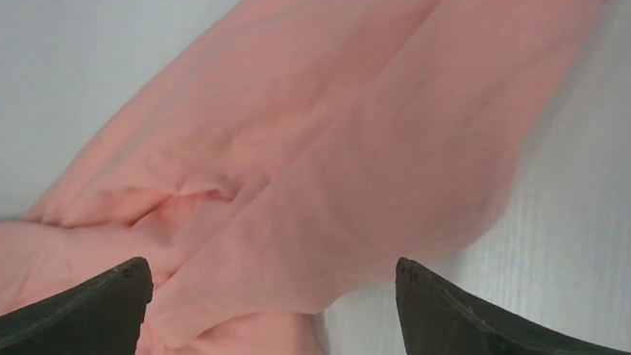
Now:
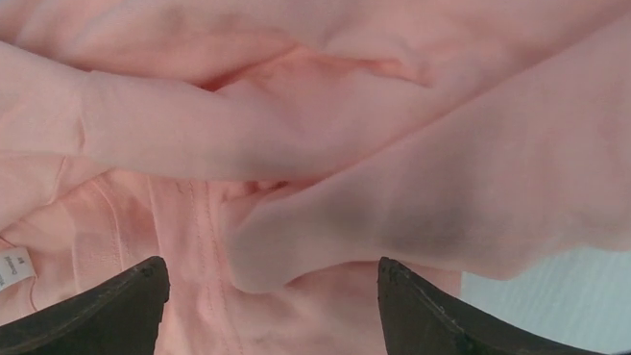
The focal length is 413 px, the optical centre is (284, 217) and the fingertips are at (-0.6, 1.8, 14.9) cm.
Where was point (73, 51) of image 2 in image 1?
[67, 220]
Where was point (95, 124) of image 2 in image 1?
[73, 258]
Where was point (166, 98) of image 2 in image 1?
[103, 236]
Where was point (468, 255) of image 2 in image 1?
[303, 296]
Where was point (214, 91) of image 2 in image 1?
[132, 225]
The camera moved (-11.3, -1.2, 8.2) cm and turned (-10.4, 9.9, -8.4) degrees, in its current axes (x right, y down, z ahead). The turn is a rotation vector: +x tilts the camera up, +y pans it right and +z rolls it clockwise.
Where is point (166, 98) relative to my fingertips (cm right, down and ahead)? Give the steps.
In image 1: (103, 236)
Lens distortion: small
Corrected for the turn = (103, 236) rotated by (10.4, -9.9, 8.4) degrees = (11, 123)
Shift in x = 11 - 166 = -155 px
Pixels from centre = 11 - 284 = -273 px
Depth = (focal length * move right - pixels from centre * move ahead) / shift = (413 * (-11.3) - (-273) * 8.2) / (-155) = (-4666.9 - (-2238.6)) / (-155) = -2428.3 / (-155) = 15.7 cm
Right of the camera = (x - centre x) * depth / focal length = (166 - 284) * 15.7 / 413 = -4.5 cm
Down from the camera = (y - centre y) * depth / focal length = (98 - 217) * 15.7 / 413 = -4.5 cm
Offset = (right, down, depth) - fingertips = (-4.5, -4.5, 15.7) - (-0.6, 1.8, 14.9) = (-3.9, -6.3, 0.8) cm
Would the fingertips close on that exact spot? no
